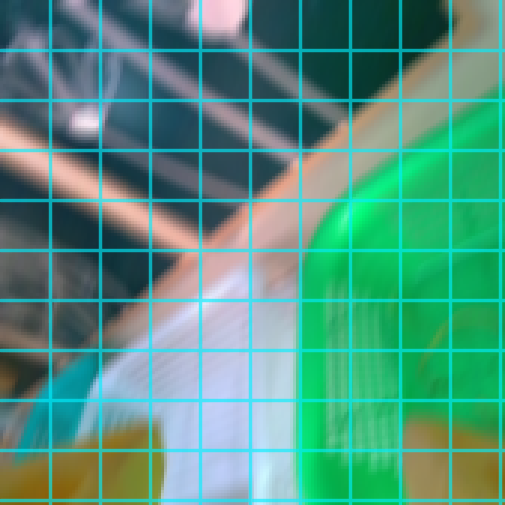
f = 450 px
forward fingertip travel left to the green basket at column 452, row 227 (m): 0.268
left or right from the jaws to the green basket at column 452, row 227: right
